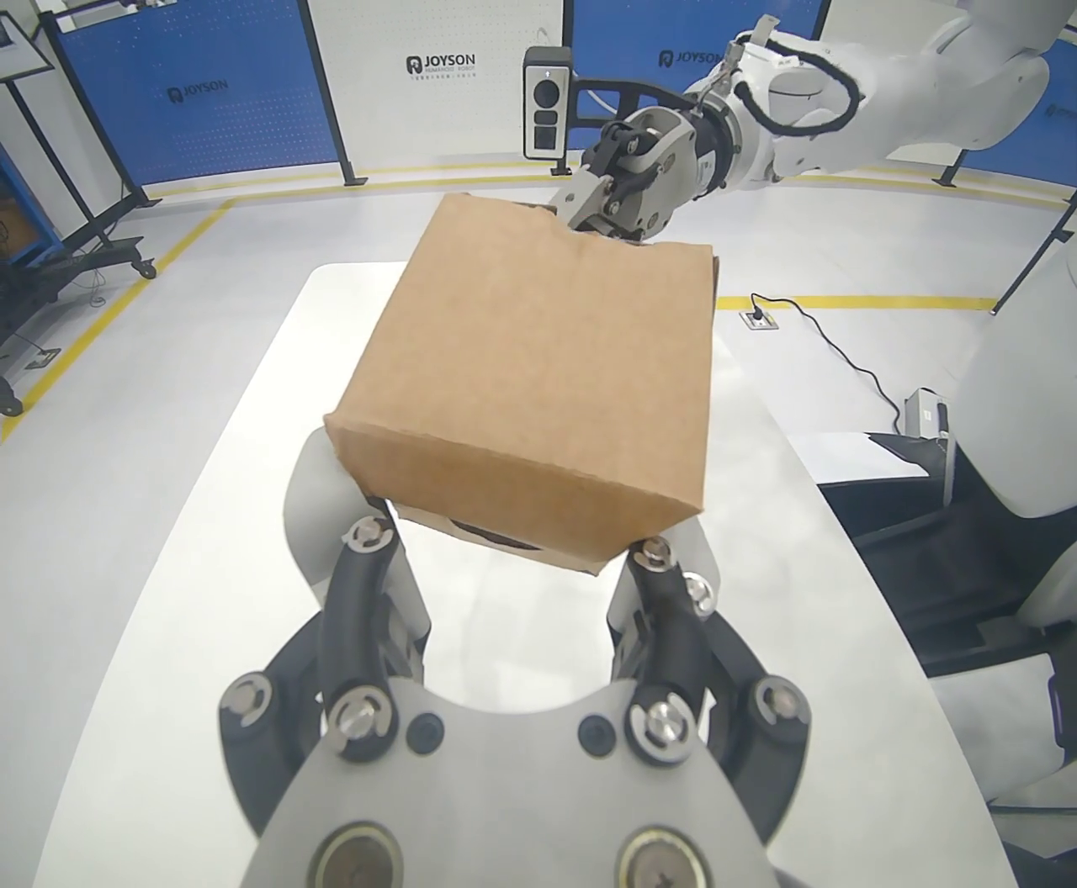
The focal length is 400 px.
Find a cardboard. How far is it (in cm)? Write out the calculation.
Position in the image: (525, 402)
Edge pixels: (367, 345), (707, 422)
Size in the image = sqrt((707 - 367)^2 + (422 - 345)^2) = 349 px
Real size: about 8.1 cm
Distance = focal length * real size / size in the image = 400 * 8.1 / 349 = 9.3 cm
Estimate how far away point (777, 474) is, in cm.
39.3
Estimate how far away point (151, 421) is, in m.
1.305
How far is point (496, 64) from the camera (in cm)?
228.2
